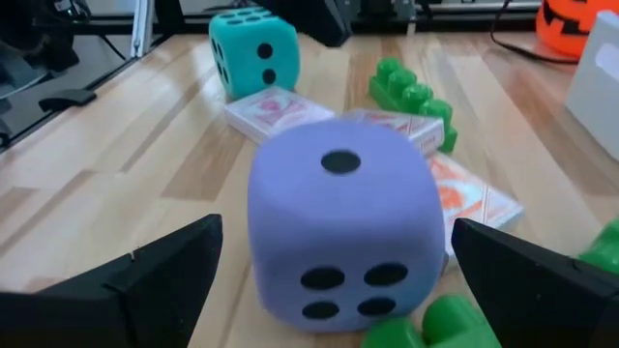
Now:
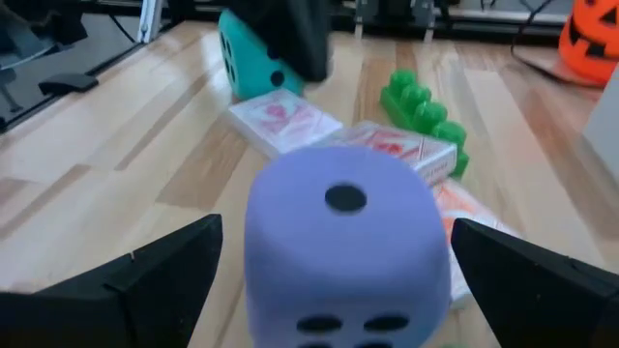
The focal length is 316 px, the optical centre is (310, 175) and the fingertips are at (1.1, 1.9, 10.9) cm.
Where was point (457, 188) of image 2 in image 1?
[448, 160]
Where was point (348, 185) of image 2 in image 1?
[343, 150]
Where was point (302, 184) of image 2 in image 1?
[299, 150]
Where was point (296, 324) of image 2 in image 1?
[300, 278]
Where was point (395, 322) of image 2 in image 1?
[394, 273]
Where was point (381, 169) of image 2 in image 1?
[374, 136]
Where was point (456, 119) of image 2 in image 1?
[442, 98]
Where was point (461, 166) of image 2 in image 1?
[450, 142]
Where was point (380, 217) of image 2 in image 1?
[374, 176]
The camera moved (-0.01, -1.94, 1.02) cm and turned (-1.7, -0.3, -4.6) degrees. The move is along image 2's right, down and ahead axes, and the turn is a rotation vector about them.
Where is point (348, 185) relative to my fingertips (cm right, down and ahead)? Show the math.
Same point in image 1: (343, 150)
Lens distortion: small
Without the rotation = (343, 150) rotated by (1.7, 0.3, 4.6) degrees = (347, 143)
Parallax in y = 143 − 185 = -42 px
Pixels from centre = 143 − 175 = -32 px
Depth = (focal length × move down − pixels from centre × move ahead) ÷ parallax = (316 × (-1.94) − (-32) × 1.02) ÷ (-42) = (-613.04 − (-32.64)) ÷ (-42) = -580.4 ÷ (-42) = 13.8 cm
Right of the camera = (x − centre x) × depth ÷ focal length = (348 − 310) × 13.8 ÷ 316 = 1.7 cm
Down from the camera = (y − centre y) × depth ÷ focal length = (185 − 175) × 13.8 ÷ 316 = 0.4 cm
From the fingertips = (right, down, depth) − fingertips = (1.7, 0.4, 13.8) − (1.1, 1.9, 10.9) = (0.6, -1.5, 2.9) cm
Would closing now pinch that exact spot? no
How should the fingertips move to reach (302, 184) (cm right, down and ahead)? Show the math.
Same point in image 1: (299, 150)
Lens distortion: small
Without the rotation = (299, 150) rotated by (1.7, 0.3, 4.6) degrees = (303, 140)
Parallax in y = 140 − 184 = -44 px
Pixels from centre = 140 − 175 = -35 px
Depth = (focal length × move down − pixels from centre × move ahead) ÷ parallax = (316 × (-1.94) − (-35) × 1.02) ÷ (-44) = (-613.04 − (-35.7)) ÷ (-44) = -577.34 ÷ (-44) = 13.1 cm
Right of the camera = (x − centre x) × depth ÷ focal length = (302 − 310) × 13.1 ÷ 316 = -0.3 cm
Down from the camera = (y − centre y) × depth ÷ focal length = (184 − 175) × 13.1 ÷ 316 = 0.4 cm
From the fingertips = (right, down, depth) − fingertips = (-0.3, 0.4, 13.1) − (1.1, 1.9, 10.9) = (-1.4, -1.5, 2.2) cm
Would closing now pinch that exact spot? no
